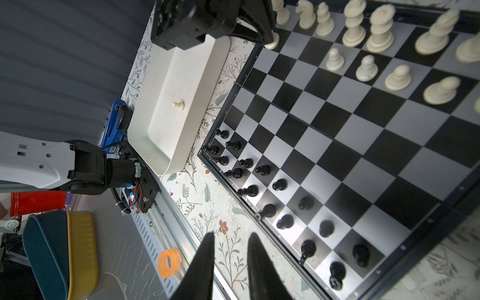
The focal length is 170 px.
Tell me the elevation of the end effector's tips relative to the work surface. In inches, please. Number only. 5.3
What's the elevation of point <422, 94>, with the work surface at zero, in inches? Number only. 0.9
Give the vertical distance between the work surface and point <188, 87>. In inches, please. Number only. 0.0
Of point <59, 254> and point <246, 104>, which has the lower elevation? point <246, 104>
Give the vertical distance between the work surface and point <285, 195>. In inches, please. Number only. 0.8
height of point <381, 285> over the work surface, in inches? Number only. 0.9
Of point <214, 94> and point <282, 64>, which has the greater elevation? point <282, 64>
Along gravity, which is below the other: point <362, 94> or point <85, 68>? point <362, 94>
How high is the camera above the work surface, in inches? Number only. 8.5
